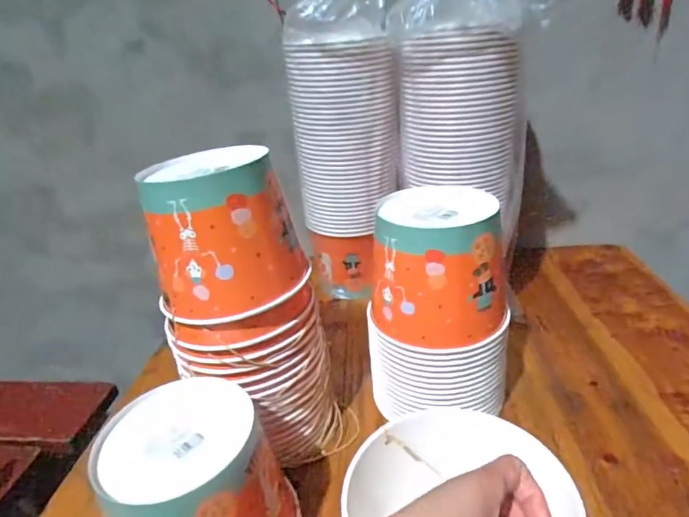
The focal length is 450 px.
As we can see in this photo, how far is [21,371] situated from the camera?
47.21 inches

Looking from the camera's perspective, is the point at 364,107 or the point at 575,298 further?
the point at 575,298

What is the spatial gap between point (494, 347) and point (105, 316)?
3.629 feet

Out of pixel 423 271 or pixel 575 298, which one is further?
pixel 575 298

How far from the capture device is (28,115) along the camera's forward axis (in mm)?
935

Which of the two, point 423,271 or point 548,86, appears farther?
point 548,86

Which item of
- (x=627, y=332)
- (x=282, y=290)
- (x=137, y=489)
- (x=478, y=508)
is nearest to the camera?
(x=478, y=508)

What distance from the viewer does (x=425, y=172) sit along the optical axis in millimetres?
688

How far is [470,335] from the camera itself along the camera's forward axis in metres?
0.472

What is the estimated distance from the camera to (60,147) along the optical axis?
100.5 cm

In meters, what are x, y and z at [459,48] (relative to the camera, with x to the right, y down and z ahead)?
(0.152, -0.276, 0.597)

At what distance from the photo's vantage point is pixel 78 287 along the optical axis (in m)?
1.193

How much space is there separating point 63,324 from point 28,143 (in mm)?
478

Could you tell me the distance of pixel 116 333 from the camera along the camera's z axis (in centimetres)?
125.7

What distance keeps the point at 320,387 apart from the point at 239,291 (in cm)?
17.0

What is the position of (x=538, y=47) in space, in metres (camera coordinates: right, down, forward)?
(0.338, -0.367, 0.789)

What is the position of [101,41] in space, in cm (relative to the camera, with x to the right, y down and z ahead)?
(-45.6, -40.8, 85.3)

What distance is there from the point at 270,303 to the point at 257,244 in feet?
0.208

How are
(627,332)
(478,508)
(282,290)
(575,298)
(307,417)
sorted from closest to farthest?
(478,508)
(282,290)
(307,417)
(627,332)
(575,298)

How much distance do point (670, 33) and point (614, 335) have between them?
52.3 centimetres

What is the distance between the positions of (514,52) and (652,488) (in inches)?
20.51

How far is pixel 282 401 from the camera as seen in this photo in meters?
0.486

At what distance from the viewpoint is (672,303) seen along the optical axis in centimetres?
71.7
